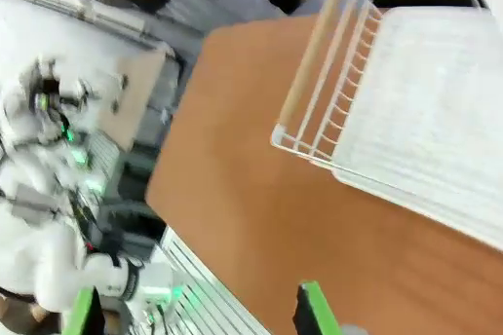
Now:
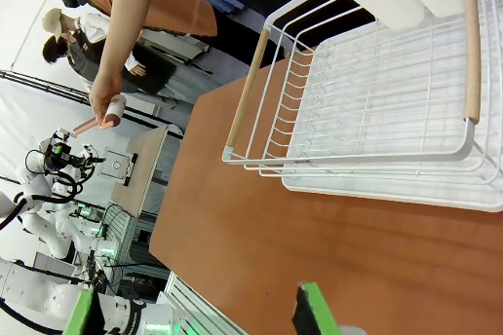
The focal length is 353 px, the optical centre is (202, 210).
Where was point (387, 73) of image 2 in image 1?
[480, 79]
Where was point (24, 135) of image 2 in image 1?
[5, 52]
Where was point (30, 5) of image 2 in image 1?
out of view
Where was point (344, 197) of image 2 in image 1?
[411, 212]
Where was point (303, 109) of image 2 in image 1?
[365, 87]
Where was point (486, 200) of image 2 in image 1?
out of view
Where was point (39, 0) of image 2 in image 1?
out of view
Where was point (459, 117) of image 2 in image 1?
out of view
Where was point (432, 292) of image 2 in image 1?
out of view
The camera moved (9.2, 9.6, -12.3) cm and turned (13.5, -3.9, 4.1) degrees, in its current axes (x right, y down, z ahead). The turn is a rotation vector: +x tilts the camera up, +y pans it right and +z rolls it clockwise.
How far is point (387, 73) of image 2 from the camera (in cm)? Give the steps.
Same point in image 1: (480, 79)
Lens distortion: too large to triangulate
Estimated depth ≈ 47.2 cm
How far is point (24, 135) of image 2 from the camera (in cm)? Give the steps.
Same point in image 1: (5, 52)
Lens distortion: too large to triangulate
Estimated depth ≈ 317.4 cm
